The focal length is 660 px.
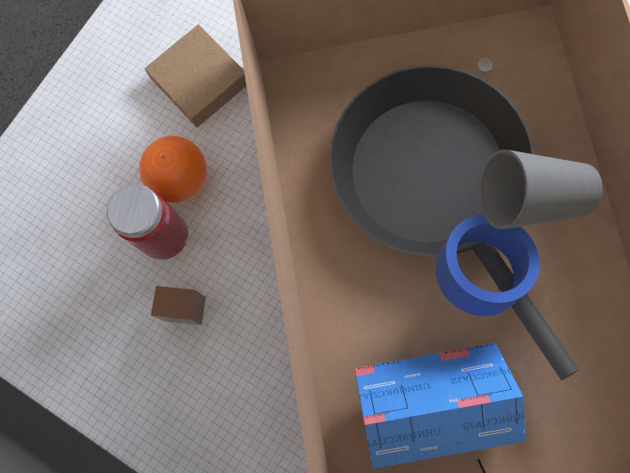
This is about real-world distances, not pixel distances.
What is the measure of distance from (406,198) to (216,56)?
0.306 m

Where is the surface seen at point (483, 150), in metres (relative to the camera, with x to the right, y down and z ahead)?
(0.209, -0.107, 0.813)

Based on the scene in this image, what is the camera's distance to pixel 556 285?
2.522 ft

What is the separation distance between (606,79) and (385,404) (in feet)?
1.436

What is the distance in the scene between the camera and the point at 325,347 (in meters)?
0.771

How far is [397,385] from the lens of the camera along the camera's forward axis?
0.686m

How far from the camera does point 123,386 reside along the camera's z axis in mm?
781

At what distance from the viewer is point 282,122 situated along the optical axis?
2.780 ft

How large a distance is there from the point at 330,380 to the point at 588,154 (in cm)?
41.9

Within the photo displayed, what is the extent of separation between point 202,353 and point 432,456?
0.292 metres

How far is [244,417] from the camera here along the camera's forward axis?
76.1 cm

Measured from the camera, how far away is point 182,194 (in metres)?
0.785

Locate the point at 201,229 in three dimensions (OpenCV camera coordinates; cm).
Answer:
(-14.2, -0.8, 82.2)

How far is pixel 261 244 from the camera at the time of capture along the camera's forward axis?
0.811 m

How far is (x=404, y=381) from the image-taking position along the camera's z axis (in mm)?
690

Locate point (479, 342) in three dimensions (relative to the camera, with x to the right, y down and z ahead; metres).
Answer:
(0.190, 0.123, 0.759)

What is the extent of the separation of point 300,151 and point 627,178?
0.385 meters

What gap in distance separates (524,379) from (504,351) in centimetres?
3.8
